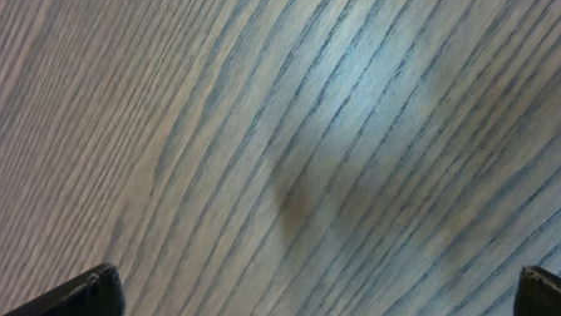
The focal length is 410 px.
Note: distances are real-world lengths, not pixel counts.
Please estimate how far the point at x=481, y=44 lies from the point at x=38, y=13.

20.8 centimetres.

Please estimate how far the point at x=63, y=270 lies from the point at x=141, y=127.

9.6 centimetres.

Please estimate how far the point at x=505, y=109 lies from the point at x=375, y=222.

6.6 centimetres.

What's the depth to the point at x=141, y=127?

19.9 centimetres.

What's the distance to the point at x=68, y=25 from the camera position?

20.5 centimetres.

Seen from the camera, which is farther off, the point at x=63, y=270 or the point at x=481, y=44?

The point at x=63, y=270.

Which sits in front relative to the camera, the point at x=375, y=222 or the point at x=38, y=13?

The point at x=375, y=222.

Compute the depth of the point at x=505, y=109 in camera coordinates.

14.1 centimetres.

